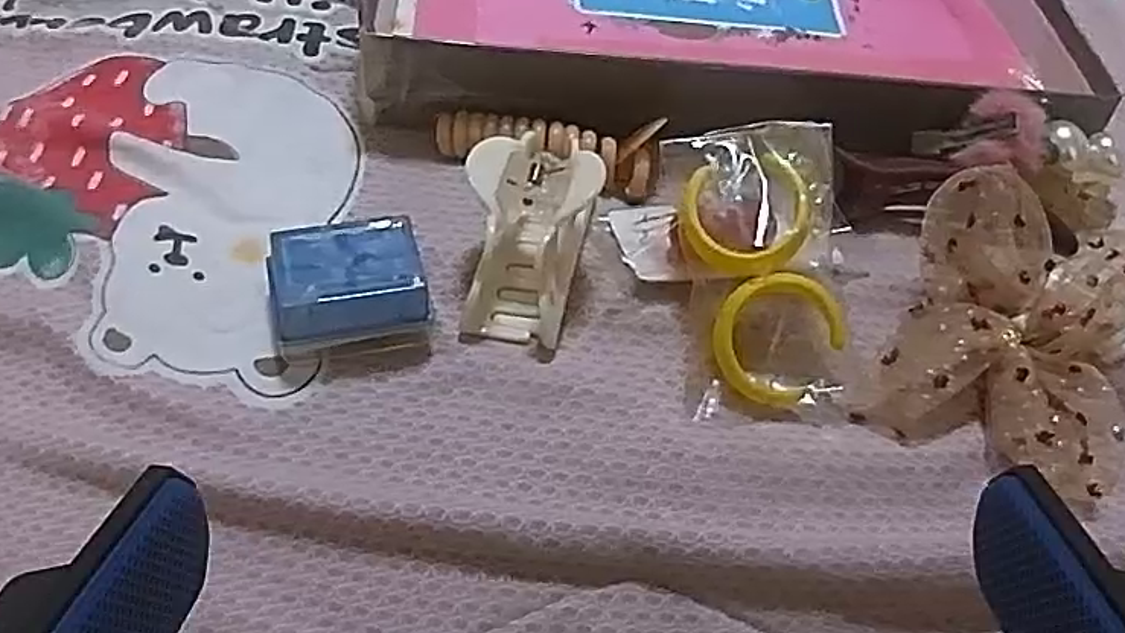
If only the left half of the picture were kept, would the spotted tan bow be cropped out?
Yes
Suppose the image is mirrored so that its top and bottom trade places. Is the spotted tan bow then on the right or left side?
Right
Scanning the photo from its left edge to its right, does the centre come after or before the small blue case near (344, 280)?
After
